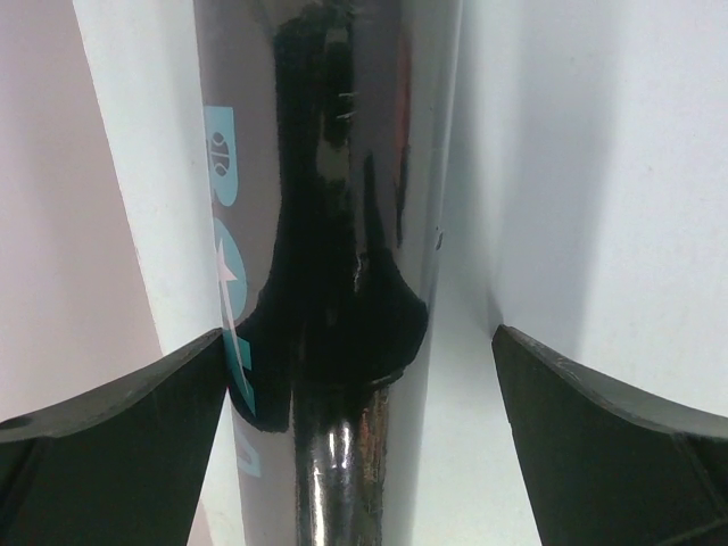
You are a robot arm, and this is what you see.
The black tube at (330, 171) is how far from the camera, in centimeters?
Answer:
9.3 centimeters
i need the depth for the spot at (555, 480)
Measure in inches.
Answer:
4.0 inches
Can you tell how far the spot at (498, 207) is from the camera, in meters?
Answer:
0.137 meters
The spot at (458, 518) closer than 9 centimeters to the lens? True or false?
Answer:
False
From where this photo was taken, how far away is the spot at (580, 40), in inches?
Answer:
4.4 inches
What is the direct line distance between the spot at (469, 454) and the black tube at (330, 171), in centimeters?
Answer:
13.1 centimeters
